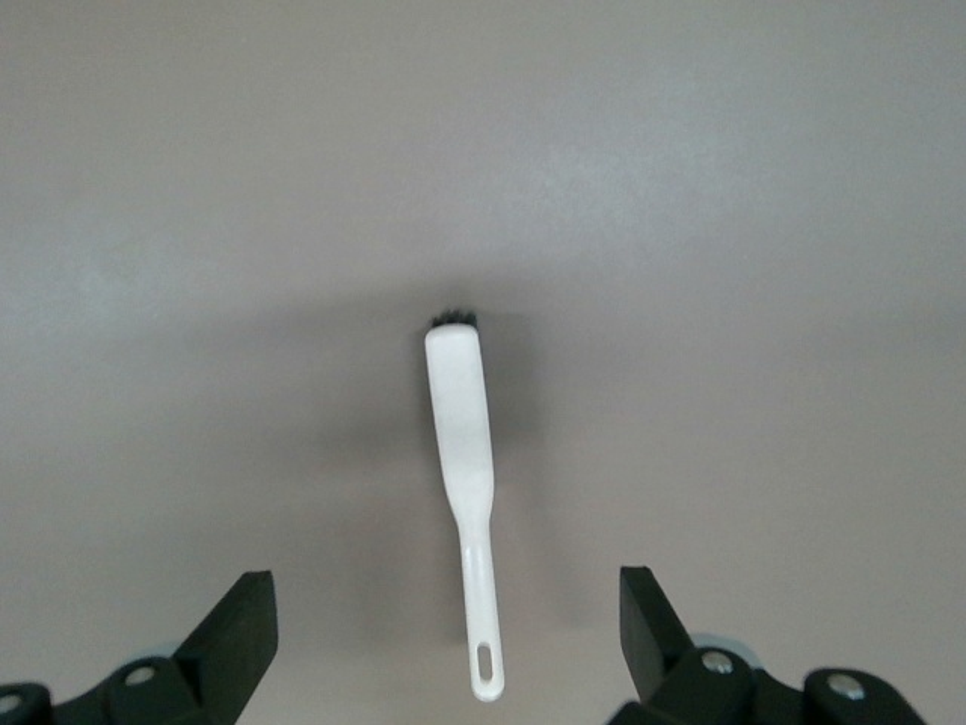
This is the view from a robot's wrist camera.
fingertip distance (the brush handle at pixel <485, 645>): 31.0 cm
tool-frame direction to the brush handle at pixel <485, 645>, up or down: down
